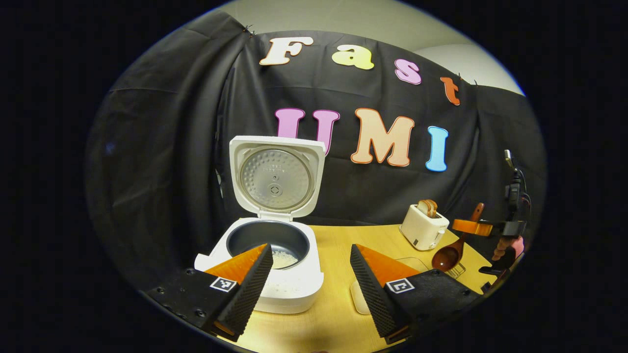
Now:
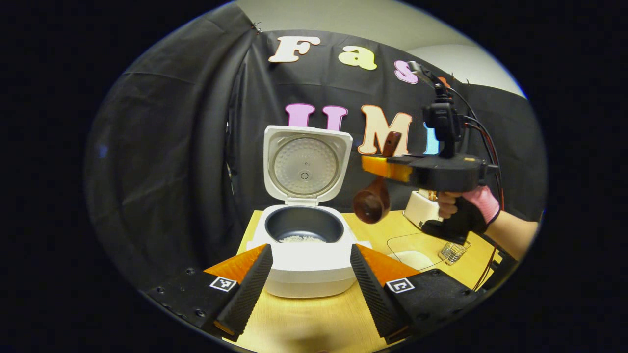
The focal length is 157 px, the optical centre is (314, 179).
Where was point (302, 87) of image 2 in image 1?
[293, 90]
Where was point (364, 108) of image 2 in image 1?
[358, 111]
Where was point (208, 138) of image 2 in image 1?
[195, 145]
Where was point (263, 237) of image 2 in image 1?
[224, 252]
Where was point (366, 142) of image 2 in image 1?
[360, 149]
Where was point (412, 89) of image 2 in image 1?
[414, 91]
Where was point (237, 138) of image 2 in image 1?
[225, 144]
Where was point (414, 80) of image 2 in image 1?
[417, 80]
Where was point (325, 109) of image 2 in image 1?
[315, 113]
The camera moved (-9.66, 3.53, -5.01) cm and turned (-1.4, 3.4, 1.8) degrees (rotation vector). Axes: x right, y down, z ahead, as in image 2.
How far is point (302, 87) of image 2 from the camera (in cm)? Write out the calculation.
Same point in image 1: (293, 90)
Lens distortion: too large to triangulate
Depth by eye ≈ 66.0 cm
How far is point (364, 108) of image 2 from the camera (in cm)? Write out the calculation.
Same point in image 1: (358, 111)
Lens distortion: too large to triangulate
Depth by eye ≈ 68.0 cm
